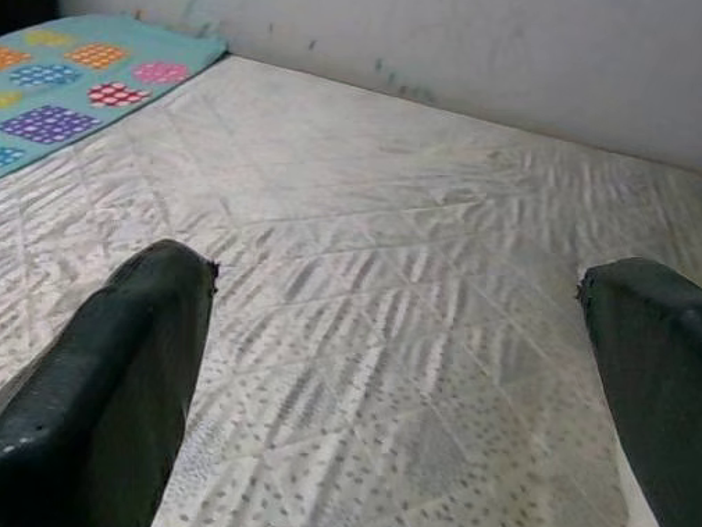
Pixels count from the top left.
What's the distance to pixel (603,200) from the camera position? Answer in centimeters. ~109.6 centimeters
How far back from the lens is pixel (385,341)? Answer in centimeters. ~70.4 centimeters
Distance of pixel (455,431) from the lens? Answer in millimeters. ~613 millimeters
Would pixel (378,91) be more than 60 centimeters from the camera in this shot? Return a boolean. True
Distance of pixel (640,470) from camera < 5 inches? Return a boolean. True
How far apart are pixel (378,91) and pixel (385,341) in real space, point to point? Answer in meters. ~0.900 meters
